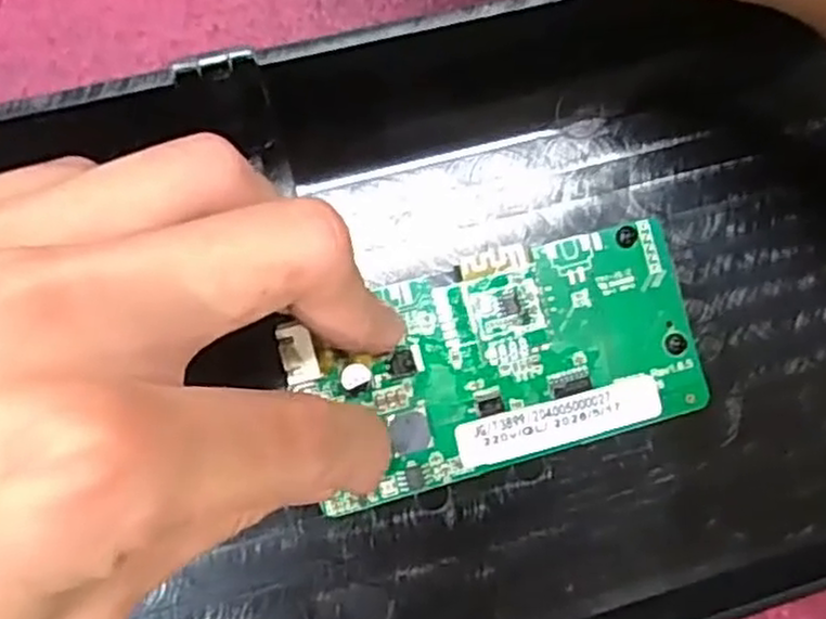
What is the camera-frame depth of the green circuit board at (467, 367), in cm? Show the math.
Opposite edges: (287, 389), (676, 272)
Real size across the line of sight ≈ 9.4 cm
Size in pixels = √((676 - 287)² + (389 - 272)²) = 406 px
Focal length ≈ 800 px
Distance from the camera = focal length × real size / size in pixels = 800 × 9.4 / 406 = 18.5 cm
